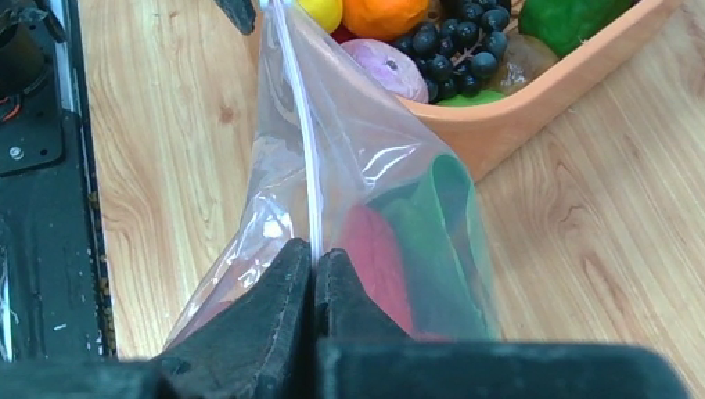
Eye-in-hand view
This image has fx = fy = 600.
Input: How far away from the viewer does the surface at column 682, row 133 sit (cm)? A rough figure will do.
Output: Maybe 52 centimetres.
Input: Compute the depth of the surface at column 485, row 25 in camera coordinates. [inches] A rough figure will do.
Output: That's 17 inches.
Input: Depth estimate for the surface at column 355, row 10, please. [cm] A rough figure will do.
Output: I'd estimate 43 centimetres.
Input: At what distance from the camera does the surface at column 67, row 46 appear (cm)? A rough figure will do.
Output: Approximately 55 centimetres.
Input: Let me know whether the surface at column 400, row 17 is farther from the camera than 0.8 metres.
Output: no
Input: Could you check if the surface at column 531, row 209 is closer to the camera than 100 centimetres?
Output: yes
